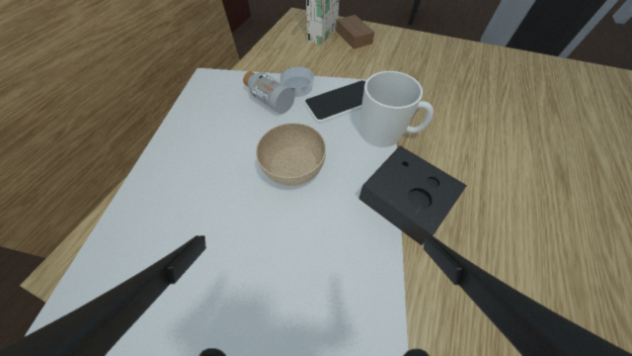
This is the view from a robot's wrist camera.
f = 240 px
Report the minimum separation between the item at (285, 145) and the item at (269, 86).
6.6 cm
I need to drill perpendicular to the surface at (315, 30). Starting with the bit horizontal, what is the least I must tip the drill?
0 deg
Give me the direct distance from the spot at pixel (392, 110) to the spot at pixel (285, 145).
18.0 cm
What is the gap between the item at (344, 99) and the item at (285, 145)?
6.0 cm
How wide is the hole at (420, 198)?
3.1 cm
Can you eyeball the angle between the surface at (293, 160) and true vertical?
90 deg
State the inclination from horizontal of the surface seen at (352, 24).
0 deg
